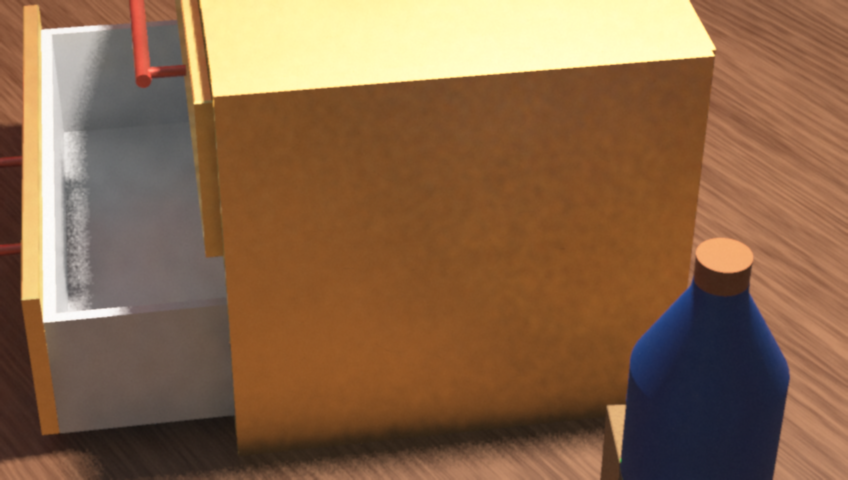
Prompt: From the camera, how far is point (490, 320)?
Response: 128 centimetres

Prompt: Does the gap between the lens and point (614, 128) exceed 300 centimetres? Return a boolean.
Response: false

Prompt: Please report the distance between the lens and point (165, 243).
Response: 148 centimetres

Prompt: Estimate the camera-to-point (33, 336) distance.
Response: 125 centimetres

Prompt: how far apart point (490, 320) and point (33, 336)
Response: 31 centimetres

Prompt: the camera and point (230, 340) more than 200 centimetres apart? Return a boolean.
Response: false

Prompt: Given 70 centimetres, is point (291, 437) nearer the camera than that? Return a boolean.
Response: false

